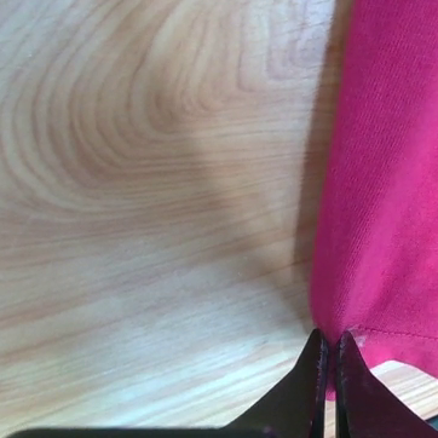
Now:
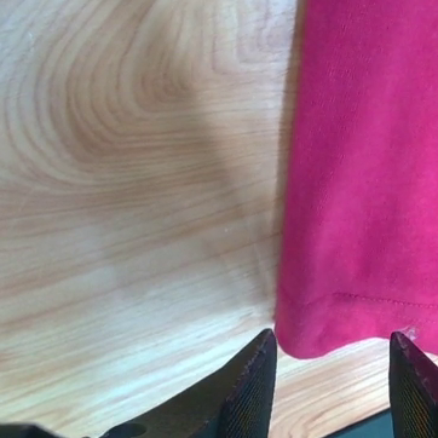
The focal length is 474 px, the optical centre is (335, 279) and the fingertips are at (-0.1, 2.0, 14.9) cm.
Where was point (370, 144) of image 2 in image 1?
[408, 170]
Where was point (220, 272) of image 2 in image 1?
[234, 302]
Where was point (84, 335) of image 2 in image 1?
[87, 365]
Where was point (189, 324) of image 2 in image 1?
[200, 353]
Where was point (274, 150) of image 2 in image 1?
[299, 175]
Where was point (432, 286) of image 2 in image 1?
out of view
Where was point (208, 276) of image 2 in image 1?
[221, 306]
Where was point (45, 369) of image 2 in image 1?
[45, 399]
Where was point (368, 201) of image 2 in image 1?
[399, 231]
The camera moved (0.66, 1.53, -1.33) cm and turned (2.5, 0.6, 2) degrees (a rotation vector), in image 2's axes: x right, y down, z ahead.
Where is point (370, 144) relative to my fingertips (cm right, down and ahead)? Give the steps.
In image 1: (408, 170)
Lens distortion: small
Without the rotation = (408, 170) rotated by (-2.5, -0.6, -2) degrees = (399, 189)
Parallax in y = 189 - 144 = 45 px
Pixels from centre = 189 - 279 = -90 px
Depth = (focal length * move down - pixels from centre * move ahead) / parallax = (474 * 1.53 - (-90) * (-1.33)) / 45 = (725.22 - 119.7) / 45 = 605.52 / 45 = 13.5 cm
Right of the camera = (x - centre x) * depth / focal length = (370 - 335) * 13.5 / 474 = 1.0 cm
Down from the camera = (y - centre y) * depth / focal length = (144 - 279) * 13.5 / 474 = -3.8 cm
From the fingertips = (right, down, depth) - fingertips = (1.0, -3.8, 13.5) - (-0.1, 2.0, 14.9) = (1.1, -5.8, -1.4) cm
Between the fingers? no
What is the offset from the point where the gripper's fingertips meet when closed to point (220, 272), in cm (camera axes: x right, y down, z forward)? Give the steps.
In image 1: (234, 302)
Lens distortion: small
Without the rotation = (234, 302) rotated by (-2.5, -0.6, -2) degrees = (230, 326)
Parallax in y = 326 - 272 = 54 px
Pixels from centre = 326 - 279 = 47 px
Depth = (focal length * move down - pixels from centre * move ahead) / parallax = (474 * 1.53 - 47 * (-1.33)) / 54 = (725.22 - (-62.51)) / 54 = 787.73 / 54 = 14.6 cm
Right of the camera = (x - centre x) * depth / focal length = (220 - 335) * 14.6 / 474 = -3.5 cm
Down from the camera = (y - centre y) * depth / focal length = (272 - 279) * 14.6 / 474 = -0.2 cm
From the fingertips = (right, down, depth) - fingertips = (-3.5, -0.2, 14.6) - (-0.1, 2.0, 14.9) = (-3.4, -2.2, -0.3) cm
Between the fingers? maybe
